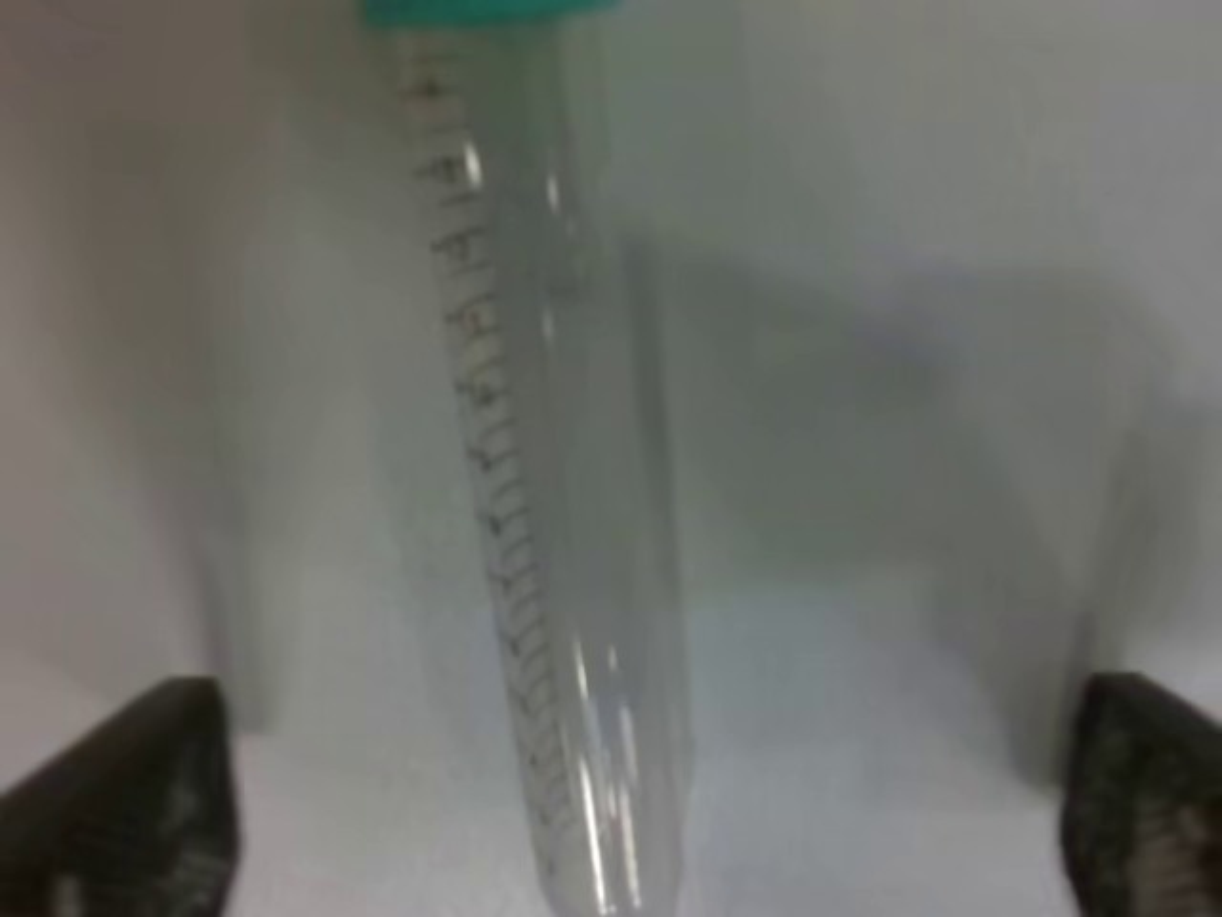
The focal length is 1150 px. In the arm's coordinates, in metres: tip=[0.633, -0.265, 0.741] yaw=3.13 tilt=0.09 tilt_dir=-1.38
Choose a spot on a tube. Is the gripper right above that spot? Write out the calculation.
Tube: pixel (556, 537)
Spot straight below the gripper: (650, 729)
Gap right in the picture ≈ -0.009 m
Gap up in the picture ≈ 0.023 m
Picture right, in the arm's axes = (cos(yaw), sin(yaw)) = (cos(3.13), sin(3.13)) = (-1.000, 0.012)
Picture up, in the arm's axes = (-sin(yaw), cos(yaw)) = (-0.012, -1.000)
Move = gap right * picture right + gap up * picture up = -0.009 * (-1.000, 0.012) + 0.023 * (-0.012, -1.000) = (0.009, -0.023) m
New position = tip + move = (0.633, -0.265) + (0.009, -0.023) = (0.642, -0.288) m
Length of the move = sqrt(0.009^2 + (-0.023)^2) = 0.025 m
Lined up (within 0.02 m)? 0.025 >= 0.02, so no
